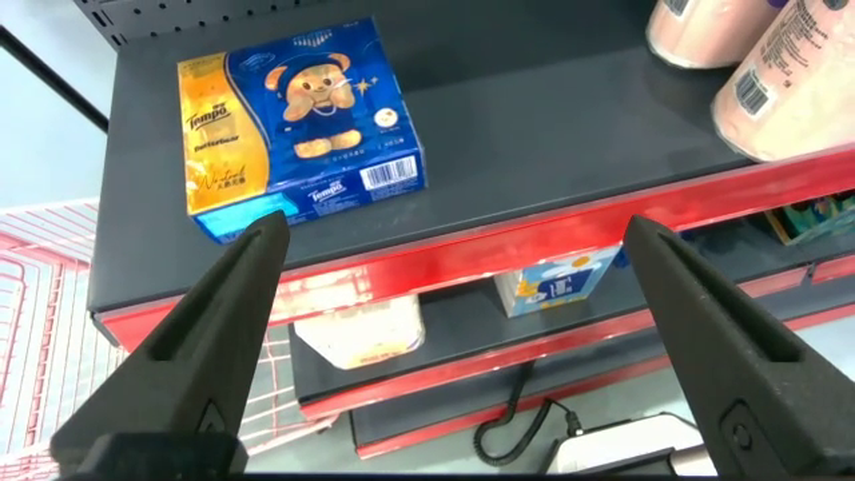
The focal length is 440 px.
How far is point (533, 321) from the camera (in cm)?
70.6
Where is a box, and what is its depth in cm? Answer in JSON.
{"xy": [303, 148], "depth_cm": 29.4}
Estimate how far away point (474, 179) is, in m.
0.33
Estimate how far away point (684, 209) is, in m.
0.34
